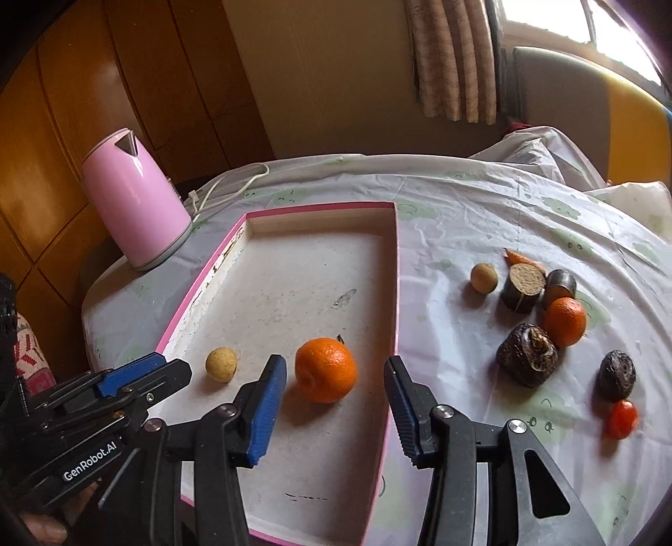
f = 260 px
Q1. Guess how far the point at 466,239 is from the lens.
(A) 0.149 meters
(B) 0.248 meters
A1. (B)

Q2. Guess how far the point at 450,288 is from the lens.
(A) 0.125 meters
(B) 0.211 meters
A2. (B)

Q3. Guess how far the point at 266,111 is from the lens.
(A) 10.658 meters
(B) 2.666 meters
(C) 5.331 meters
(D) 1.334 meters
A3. (D)

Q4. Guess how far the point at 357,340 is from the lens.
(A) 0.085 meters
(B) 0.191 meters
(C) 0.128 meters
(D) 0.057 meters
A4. (B)

